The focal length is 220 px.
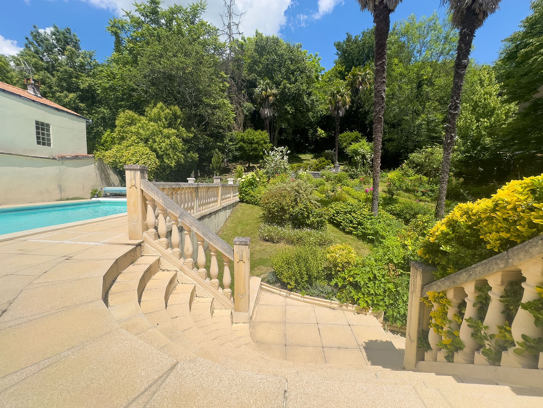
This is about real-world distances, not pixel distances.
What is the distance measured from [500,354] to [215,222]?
7.86 m

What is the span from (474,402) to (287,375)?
3.37 feet

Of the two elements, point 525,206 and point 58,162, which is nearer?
point 525,206

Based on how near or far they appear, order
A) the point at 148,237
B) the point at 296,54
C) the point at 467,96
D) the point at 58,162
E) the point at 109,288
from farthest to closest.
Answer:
the point at 296,54 → the point at 467,96 → the point at 58,162 → the point at 148,237 → the point at 109,288

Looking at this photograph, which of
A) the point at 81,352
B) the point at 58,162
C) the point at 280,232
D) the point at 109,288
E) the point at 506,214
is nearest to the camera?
the point at 81,352

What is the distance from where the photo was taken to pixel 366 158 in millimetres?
21859

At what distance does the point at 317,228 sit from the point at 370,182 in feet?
34.5

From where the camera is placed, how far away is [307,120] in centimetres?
2948

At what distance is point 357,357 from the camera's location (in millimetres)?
3518

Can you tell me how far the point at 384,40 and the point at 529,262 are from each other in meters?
12.8

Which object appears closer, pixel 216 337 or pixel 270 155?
pixel 216 337

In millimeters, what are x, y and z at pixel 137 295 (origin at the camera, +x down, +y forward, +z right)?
(1040, 2482, -1532)

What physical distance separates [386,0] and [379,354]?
1323 cm

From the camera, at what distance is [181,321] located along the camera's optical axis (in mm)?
2623

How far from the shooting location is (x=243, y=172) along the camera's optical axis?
21.8 m

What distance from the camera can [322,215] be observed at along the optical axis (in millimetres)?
10633

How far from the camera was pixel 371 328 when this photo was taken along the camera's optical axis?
4.30m

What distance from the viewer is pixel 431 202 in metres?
14.7

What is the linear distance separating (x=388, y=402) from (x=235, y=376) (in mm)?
847

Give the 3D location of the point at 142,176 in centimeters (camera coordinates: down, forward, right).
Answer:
(-47, 365, -217)

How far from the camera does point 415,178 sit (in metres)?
17.0

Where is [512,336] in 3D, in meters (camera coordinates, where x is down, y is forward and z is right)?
(0.96, 1.58, 1.75)

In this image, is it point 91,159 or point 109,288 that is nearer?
point 109,288
